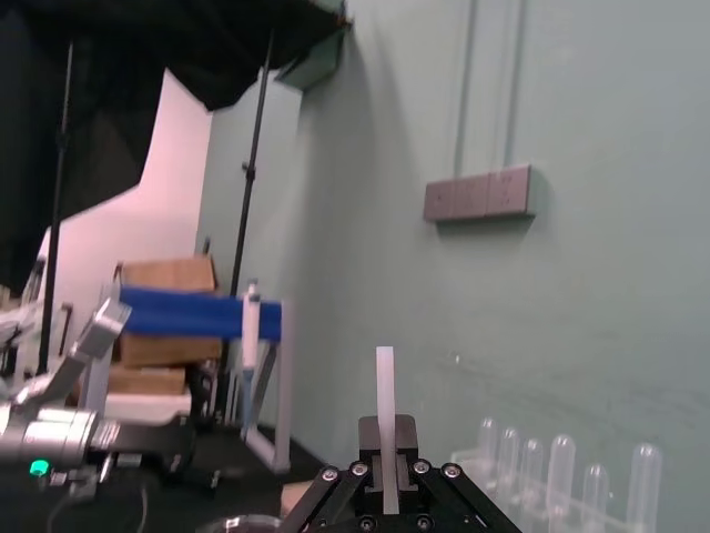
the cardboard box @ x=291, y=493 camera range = 53.5 cm
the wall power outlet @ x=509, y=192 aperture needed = 8.8 cm
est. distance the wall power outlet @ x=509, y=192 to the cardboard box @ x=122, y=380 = 157.2 cm
